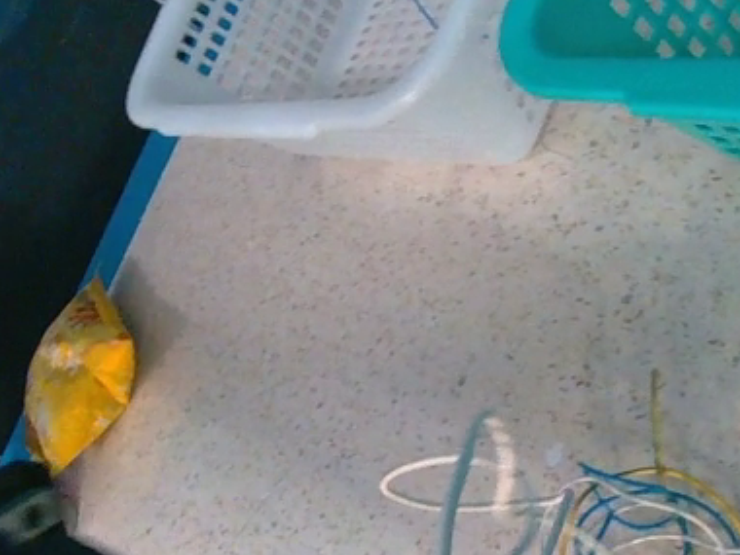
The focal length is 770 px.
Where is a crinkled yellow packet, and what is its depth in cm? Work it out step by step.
Pixel: (80, 372)
Endpoints: (39, 346), (120, 412)
Span in pixels = √((120 - 39)² + (412 - 346)²) = 104 px
Actual span ≈ 7.5 cm
Distance = focal length · actual span / span in pixels = 770 · 7.5 / 104 = 55.5 cm
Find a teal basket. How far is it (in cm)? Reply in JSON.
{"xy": [682, 12], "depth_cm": 27.8}
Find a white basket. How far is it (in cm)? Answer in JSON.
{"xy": [285, 45], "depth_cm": 47.6}
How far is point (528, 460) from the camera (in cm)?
31.9
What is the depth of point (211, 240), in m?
0.539
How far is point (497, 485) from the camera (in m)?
0.325
